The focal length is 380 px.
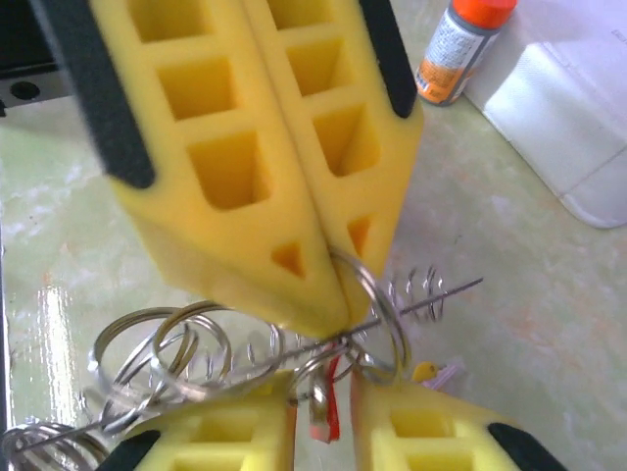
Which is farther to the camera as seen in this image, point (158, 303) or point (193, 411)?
point (158, 303)

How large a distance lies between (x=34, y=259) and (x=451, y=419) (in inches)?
11.40

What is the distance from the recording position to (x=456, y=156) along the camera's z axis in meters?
0.373

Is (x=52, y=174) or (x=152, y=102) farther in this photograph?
(x=52, y=174)

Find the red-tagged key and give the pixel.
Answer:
(331, 420)

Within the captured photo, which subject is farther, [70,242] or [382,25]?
[70,242]

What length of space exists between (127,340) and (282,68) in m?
0.240

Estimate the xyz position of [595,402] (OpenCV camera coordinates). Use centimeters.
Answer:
(20.8, 12.4, 28.1)

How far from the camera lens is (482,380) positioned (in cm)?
27.5

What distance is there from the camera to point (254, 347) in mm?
258

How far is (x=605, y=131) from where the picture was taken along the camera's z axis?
12.24 inches

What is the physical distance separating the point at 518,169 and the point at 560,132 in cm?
5.0

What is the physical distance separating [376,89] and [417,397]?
57 millimetres

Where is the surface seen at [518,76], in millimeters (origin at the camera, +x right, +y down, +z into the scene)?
(191, -151, 356)

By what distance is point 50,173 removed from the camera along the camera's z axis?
0.950 feet

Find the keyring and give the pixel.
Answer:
(384, 316)

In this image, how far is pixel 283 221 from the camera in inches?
2.18

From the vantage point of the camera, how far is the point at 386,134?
0.063 m

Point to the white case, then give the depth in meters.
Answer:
[573,118], 0.328 meters

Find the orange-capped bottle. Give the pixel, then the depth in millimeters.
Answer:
(460, 44), 341 millimeters

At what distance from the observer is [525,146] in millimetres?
378
